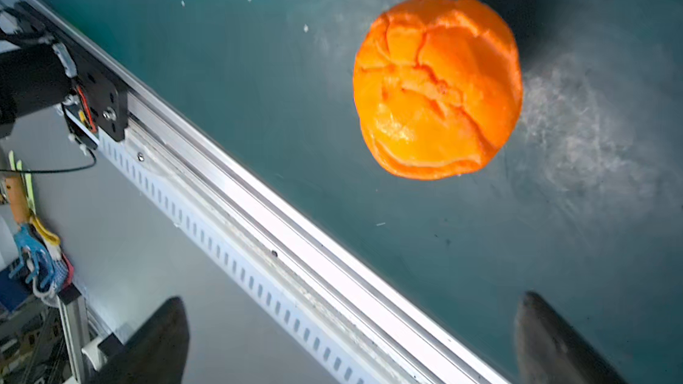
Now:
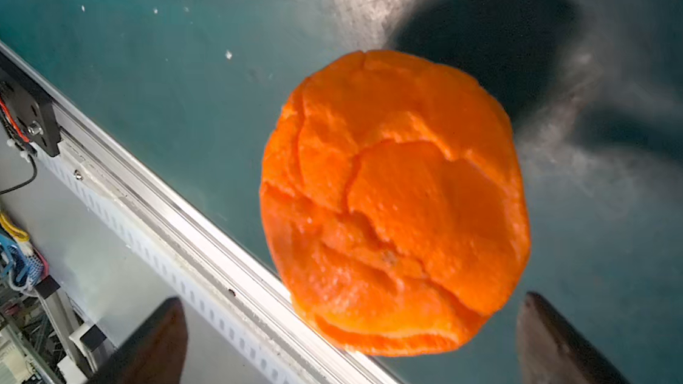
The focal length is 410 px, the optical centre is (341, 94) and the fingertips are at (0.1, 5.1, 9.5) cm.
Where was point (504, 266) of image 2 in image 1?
[507, 103]
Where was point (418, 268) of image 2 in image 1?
[458, 97]
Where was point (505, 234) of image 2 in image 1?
[507, 82]
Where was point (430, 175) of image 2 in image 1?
[465, 44]
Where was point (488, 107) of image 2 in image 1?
[495, 15]
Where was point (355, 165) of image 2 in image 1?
[424, 38]
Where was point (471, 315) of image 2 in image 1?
[487, 144]
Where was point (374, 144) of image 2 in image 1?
[434, 26]
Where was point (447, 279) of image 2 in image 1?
[474, 108]
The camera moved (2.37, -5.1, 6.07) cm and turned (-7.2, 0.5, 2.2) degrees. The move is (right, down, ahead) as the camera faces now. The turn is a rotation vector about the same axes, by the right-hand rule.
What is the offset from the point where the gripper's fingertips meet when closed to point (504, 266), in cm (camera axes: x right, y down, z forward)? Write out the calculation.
In image 1: (507, 103)
Lens distortion: small
With the camera's turn undone = (507, 103) rotated by (7.2, -0.5, -2.2) degrees = (503, 45)
Disparity in y = 45 - 266 = -221 px
Pixels from centre = 45 - 94 = -49 px
Depth = (focal length * move down - pixels from centre * move ahead) / disparity = (410 * (-5.1) - (-49) * 6.07) / (-221) = (-2091 - (-297.43)) / (-221) = -1793.57 / (-221) = 8.1 cm
Right of the camera ~ 3.2 cm
Down from the camera ~ 3.2 cm
Offset = (right, down, depth) - fingertips = (3.2, 3.2, 8.1) - (0.1, 5.1, 9.5) = (3.1, -1.9, -1.4) cm
Between the fingers? no
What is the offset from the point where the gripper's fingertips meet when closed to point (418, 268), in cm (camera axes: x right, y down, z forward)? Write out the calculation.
In image 1: (458, 97)
Lens distortion: small
With the camera's turn undone = (458, 97) rotated by (7.2, -0.5, -2.2) degrees = (454, 41)
Disparity in y = 41 - 268 = -227 px
Pixels from centre = 41 - 94 = -53 px
Depth = (focal length * move down - pixels from centre * move ahead) / disparity = (410 * (-5.1) - (-53) * 6.07) / (-227) = (-2091 - (-321.71)) / (-227) = -1769.29 / (-227) = 7.8 cm
Right of the camera ~ 1.5 cm
Down from the camera ~ 3.1 cm
Offset = (right, down, depth) - fingertips = (1.5, 3.1, 7.8) - (0.1, 5.1, 9.5) = (1.4, -2.0, -1.7) cm
Between the fingers? no
